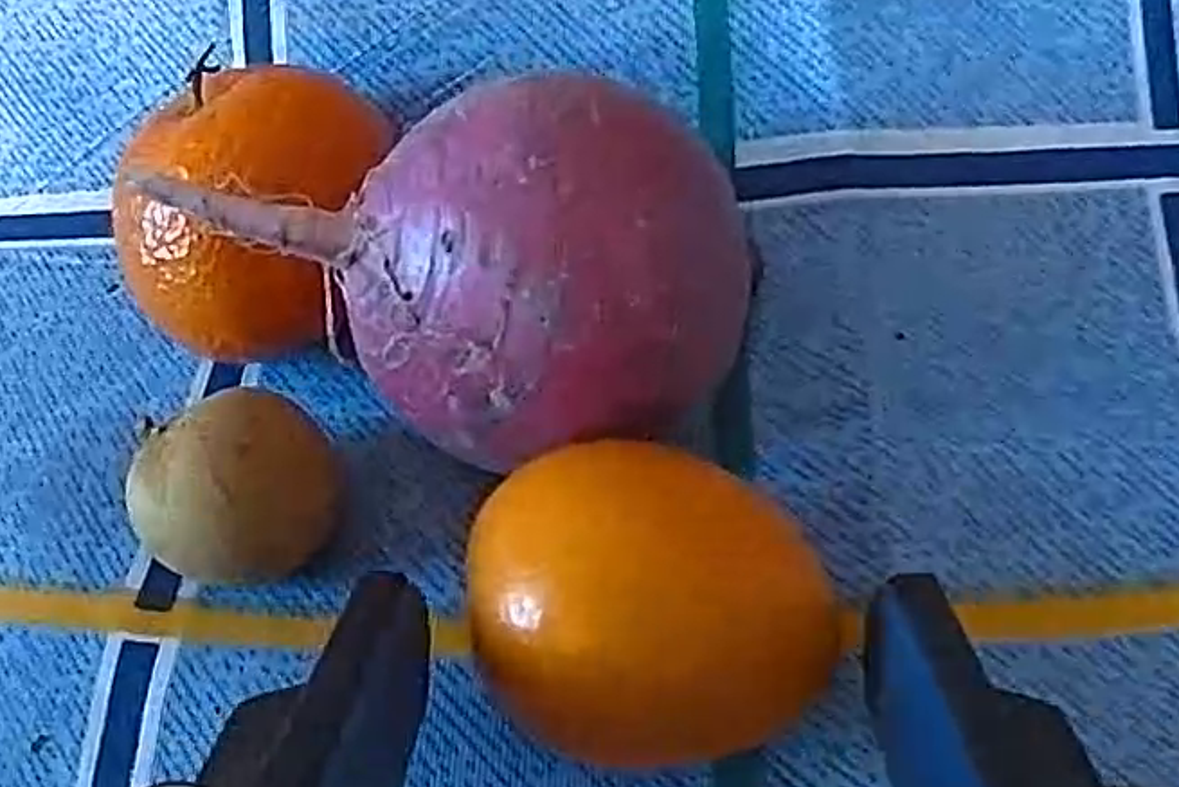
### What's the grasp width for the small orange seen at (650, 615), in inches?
1.5 in.

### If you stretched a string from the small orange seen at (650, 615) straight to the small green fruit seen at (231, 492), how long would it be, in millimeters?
57 mm.

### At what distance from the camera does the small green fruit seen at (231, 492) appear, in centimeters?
12.8 cm.

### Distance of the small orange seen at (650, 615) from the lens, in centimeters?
10.4 cm.

